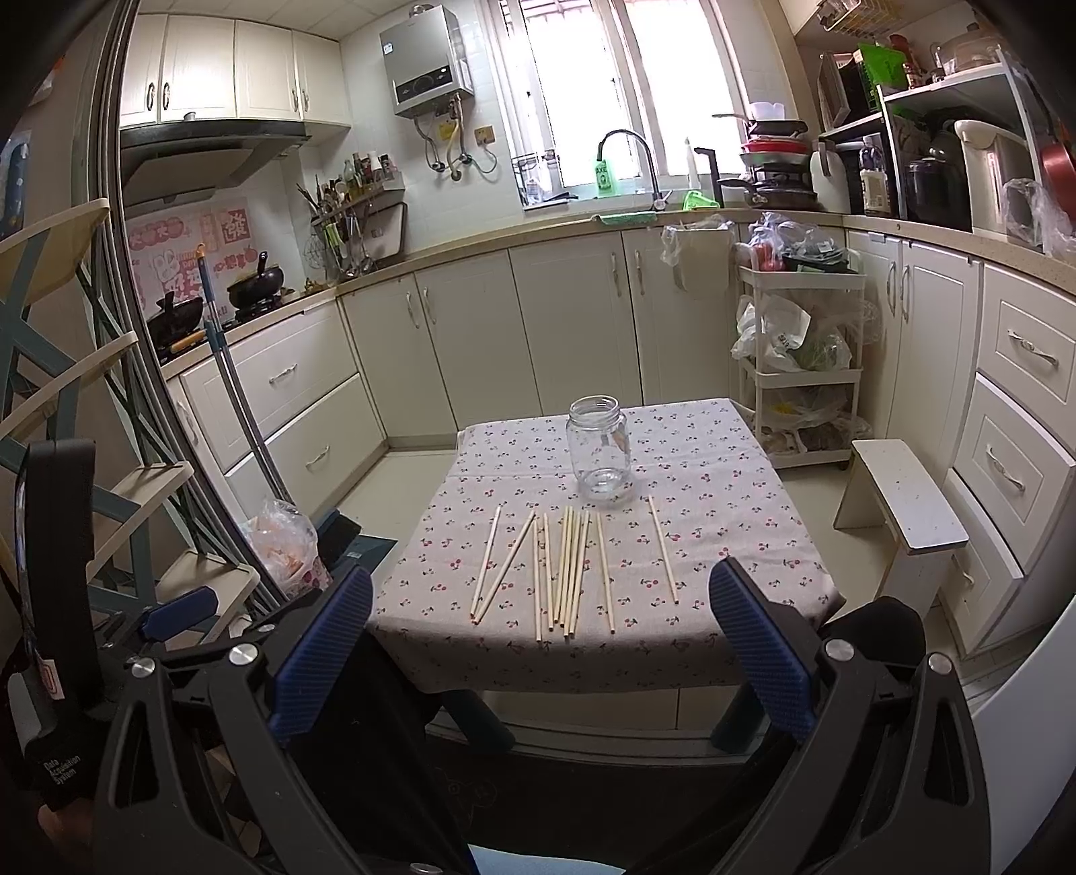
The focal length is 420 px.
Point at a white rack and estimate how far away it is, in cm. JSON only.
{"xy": [764, 281], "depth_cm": 87.6}
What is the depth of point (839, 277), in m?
0.809
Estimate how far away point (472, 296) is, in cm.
136.2
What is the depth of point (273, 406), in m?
1.177
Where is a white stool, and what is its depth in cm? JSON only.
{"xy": [891, 487], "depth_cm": 63.2}
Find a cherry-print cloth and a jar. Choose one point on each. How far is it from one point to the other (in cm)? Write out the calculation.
Cherry-print cloth: pixel (723, 503), depth: about 49.6 cm
Jar: pixel (599, 447), depth: about 54.4 cm
Gap in the image plane: about 17.3 cm
Depth gap = 54.4 - 49.6 = 4.8 cm
Straight-line distance = sqrt(gap in the image plane^2 + depth gap^2) = sqrt(17.3^2 + 4.8^2) = 18.0 cm
